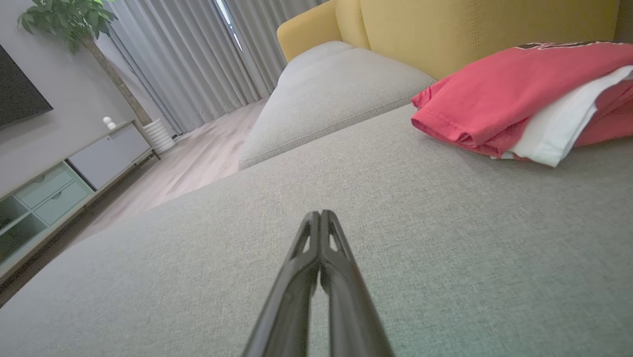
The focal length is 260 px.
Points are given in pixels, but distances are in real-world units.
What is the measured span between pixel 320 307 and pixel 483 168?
182 millimetres

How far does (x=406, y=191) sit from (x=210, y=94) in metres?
3.929

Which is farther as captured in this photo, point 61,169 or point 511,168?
point 61,169

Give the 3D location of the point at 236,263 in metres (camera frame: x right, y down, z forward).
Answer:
(-0.076, 0.080, 0.238)

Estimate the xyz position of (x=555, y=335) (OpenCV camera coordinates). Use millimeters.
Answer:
(119, 77, 117)

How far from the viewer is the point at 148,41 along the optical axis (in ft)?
10.892

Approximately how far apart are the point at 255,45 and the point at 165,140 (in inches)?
64.49

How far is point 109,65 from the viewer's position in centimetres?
283.9

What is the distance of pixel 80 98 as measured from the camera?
2590mm

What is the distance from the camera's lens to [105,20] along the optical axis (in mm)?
2591

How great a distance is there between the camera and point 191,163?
7.309ft

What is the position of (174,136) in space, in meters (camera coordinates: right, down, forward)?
(-2.091, -0.620, 3.843)

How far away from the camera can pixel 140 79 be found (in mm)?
3520

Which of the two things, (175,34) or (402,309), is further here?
(175,34)

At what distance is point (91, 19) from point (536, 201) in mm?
3686

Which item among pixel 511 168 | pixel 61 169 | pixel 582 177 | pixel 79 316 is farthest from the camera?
pixel 61 169

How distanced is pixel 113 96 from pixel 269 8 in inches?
82.33

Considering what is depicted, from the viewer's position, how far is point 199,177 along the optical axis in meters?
1.811

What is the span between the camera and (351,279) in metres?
0.068

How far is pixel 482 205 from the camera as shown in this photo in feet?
0.633

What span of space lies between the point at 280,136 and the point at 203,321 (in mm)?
503

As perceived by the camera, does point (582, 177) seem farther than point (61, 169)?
No

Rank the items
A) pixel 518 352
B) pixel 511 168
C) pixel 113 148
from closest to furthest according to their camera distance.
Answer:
pixel 518 352, pixel 511 168, pixel 113 148
